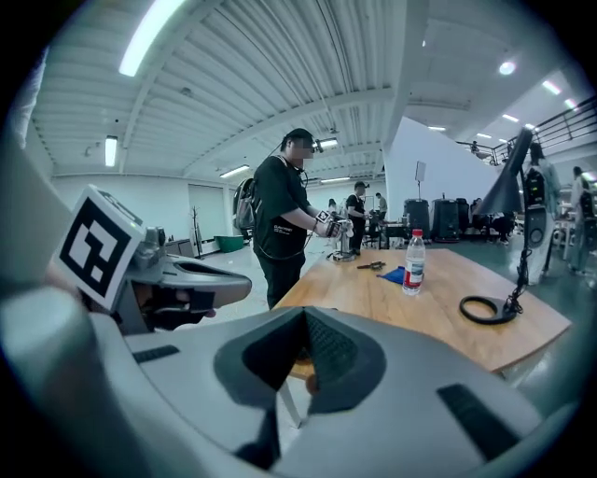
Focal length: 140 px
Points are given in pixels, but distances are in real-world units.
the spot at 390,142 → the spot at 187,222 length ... 626 centimeters
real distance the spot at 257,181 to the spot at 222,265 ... 346 centimeters
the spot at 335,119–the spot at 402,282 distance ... 310 centimeters
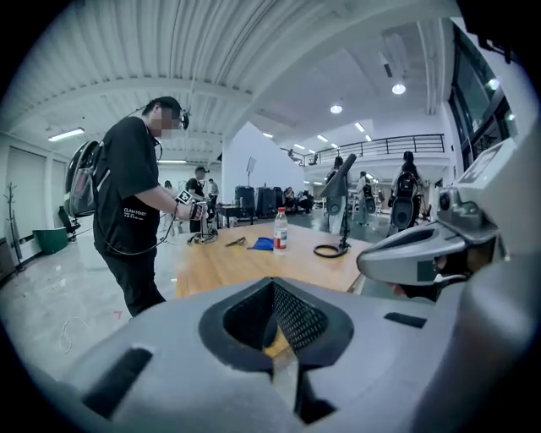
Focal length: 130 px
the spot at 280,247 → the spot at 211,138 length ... 411 centimeters
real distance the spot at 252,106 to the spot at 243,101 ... 18 centimeters
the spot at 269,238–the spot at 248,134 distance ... 414 centimeters
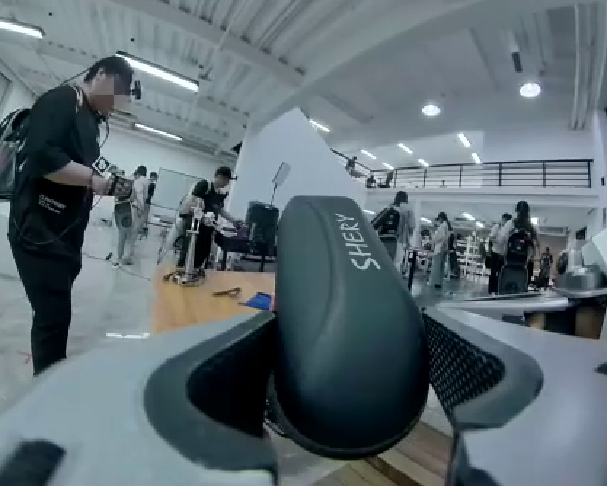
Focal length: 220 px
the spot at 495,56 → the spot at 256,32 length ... 420 centimeters
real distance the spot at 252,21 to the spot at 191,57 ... 126 centimeters
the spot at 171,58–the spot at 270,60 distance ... 158 centimeters
